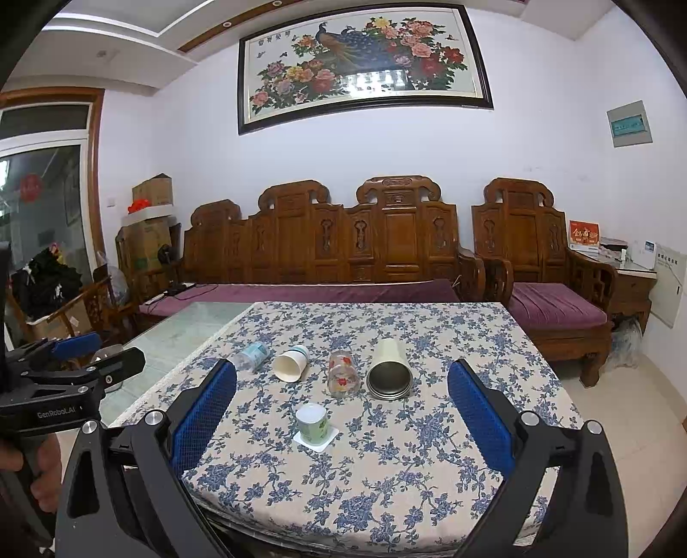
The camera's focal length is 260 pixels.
The spot at pixel x=159, y=125 appears at a camera distance of 1.79 metres.
The spot at pixel x=278, y=103 and the spot at pixel x=386, y=378 differ in depth, and the closer of them is the spot at pixel x=386, y=378.
The spot at pixel x=299, y=198 appears at a camera distance of 1.68 metres.
The spot at pixel x=356, y=180 sits 1.59 metres from the camera.
The distance between the lens and the spot at pixel x=141, y=148 is 1.80 metres.
